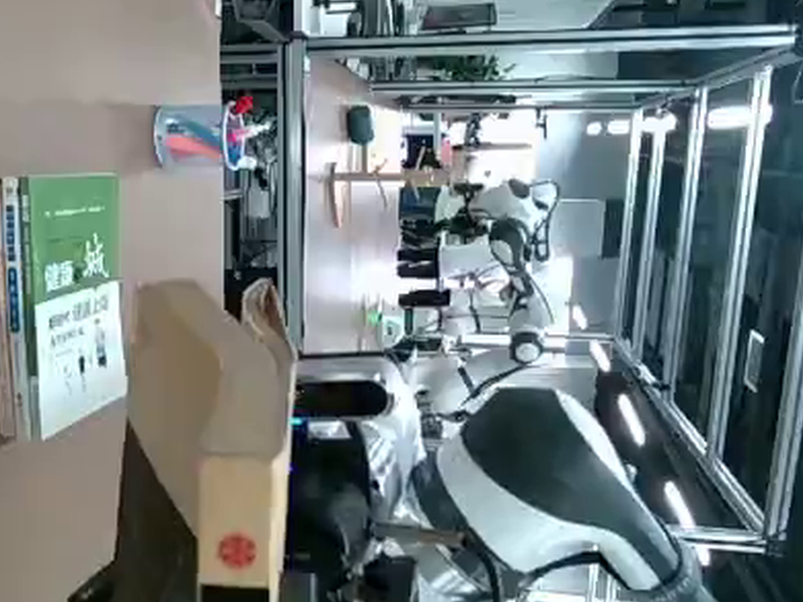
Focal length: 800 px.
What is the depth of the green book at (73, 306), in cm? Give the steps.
Real span ≈ 23.6 cm
Opposite edges: (68, 175), (78, 419)
Apparent span = √((78 - 68)² + (419 - 175)²) = 244 px
Depth = focal length · real span / apparent span = 800 · 23.6 / 244 = 77.4 cm
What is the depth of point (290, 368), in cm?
14.8
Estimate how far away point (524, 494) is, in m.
0.41
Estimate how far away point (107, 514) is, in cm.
96.3
